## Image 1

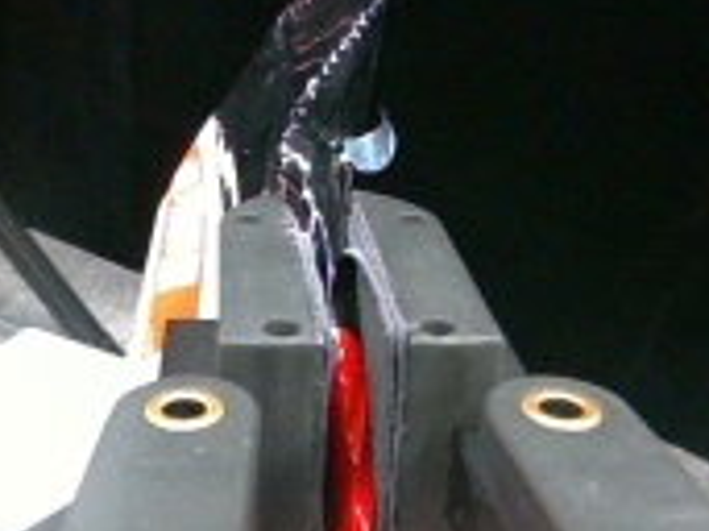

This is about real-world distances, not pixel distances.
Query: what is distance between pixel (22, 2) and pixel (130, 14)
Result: Approximately 17.5 centimeters.
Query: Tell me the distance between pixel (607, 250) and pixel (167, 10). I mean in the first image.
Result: Approximately 58.9 centimeters.
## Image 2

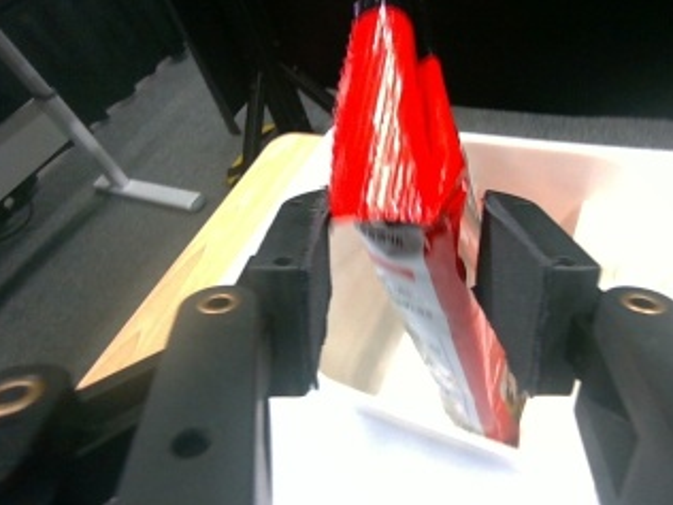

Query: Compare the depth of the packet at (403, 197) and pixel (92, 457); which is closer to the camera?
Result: Pixel (92, 457).
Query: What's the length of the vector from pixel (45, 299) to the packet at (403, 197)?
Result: Approximately 166.9 centimeters.
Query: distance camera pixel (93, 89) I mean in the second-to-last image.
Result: Approximately 120.0 centimeters.
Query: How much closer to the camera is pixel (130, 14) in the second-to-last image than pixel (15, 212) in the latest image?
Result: 74.2 centimeters.
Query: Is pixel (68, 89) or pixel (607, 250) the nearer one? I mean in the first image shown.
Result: Pixel (607, 250).
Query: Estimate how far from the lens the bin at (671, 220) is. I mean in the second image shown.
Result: Approximately 22.0 centimeters.
